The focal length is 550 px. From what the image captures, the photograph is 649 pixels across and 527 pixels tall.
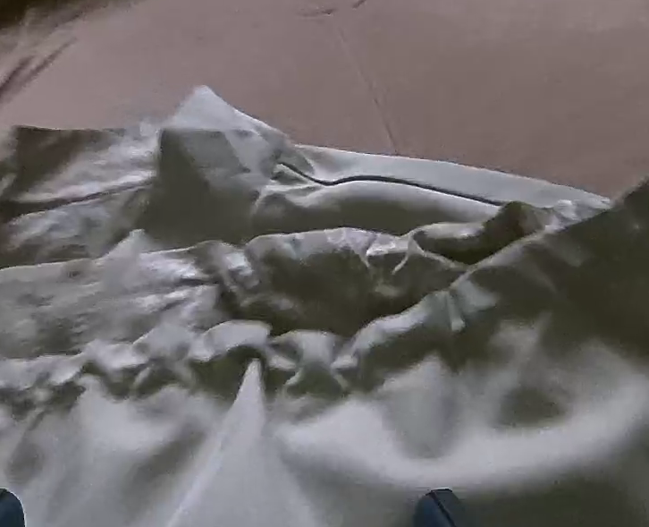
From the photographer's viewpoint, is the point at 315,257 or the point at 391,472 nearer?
the point at 391,472

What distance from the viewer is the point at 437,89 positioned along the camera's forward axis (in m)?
0.299

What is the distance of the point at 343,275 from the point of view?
0.697 feet

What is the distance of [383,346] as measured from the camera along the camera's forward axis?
19.4 centimetres

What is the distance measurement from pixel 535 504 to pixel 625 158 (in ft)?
0.585

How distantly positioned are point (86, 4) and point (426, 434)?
1.634 feet

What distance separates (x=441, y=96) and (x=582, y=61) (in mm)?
98

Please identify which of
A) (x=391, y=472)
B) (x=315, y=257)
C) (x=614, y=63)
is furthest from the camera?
(x=614, y=63)

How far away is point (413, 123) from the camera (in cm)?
28.4

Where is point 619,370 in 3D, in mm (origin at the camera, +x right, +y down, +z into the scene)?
(104, 32, 175)

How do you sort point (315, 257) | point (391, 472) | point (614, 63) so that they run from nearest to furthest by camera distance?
1. point (391, 472)
2. point (315, 257)
3. point (614, 63)

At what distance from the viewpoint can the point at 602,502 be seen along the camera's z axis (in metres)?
0.148

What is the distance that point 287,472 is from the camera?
16.6 centimetres

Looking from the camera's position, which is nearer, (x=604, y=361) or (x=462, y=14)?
(x=604, y=361)

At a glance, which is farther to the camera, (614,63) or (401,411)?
(614,63)

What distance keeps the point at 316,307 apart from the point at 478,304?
0.060 m

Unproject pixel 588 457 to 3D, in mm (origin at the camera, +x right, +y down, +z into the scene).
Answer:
(84, 55, 154)

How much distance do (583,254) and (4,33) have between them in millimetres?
559

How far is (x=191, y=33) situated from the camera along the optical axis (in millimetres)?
385

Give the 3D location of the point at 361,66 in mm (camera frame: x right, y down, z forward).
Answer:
(25, -116, 321)

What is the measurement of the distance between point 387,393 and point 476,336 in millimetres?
37

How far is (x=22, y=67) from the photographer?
0.435 metres

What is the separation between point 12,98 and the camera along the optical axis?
1.315ft
